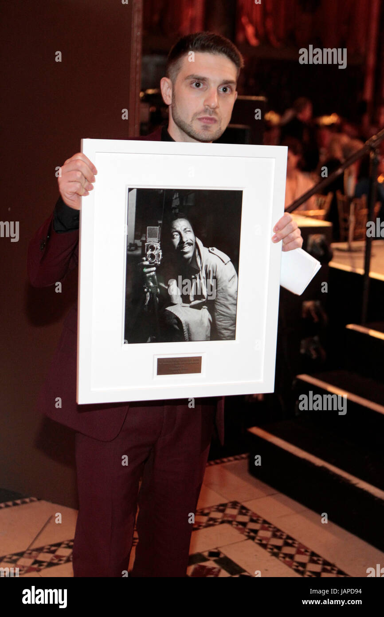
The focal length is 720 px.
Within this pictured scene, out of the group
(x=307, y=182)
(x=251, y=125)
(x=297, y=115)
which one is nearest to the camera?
(x=251, y=125)

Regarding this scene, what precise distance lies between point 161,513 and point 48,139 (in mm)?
1661

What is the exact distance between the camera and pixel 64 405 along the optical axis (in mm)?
1931

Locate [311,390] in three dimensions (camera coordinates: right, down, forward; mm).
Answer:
(653, 448, 3916)

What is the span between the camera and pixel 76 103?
115 inches

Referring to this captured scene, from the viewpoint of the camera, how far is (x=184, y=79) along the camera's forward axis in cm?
190

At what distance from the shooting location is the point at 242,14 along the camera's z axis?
10.9 m

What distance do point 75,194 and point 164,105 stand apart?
9.96 ft

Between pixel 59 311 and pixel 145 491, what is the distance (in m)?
1.16

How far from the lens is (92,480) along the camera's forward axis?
2.01 meters

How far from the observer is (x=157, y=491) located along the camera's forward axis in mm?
2107

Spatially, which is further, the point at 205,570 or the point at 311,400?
the point at 311,400

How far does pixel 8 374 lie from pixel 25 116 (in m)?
1.18

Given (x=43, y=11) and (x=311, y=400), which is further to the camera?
(x=311, y=400)

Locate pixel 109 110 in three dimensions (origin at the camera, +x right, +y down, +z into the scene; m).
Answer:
(-0.33, -0.78, 2.85)

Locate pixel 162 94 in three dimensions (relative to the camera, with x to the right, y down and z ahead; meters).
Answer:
(-0.08, -0.60, 2.02)

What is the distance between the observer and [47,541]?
3059 mm

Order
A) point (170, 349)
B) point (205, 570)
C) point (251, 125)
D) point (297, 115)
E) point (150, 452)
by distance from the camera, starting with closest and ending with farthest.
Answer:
point (170, 349), point (150, 452), point (205, 570), point (251, 125), point (297, 115)

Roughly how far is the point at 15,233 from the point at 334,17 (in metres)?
10.0

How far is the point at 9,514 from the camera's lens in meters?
3.30

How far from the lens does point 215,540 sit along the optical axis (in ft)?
10.2

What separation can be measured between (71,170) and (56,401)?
66 centimetres

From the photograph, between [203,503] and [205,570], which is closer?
[205,570]
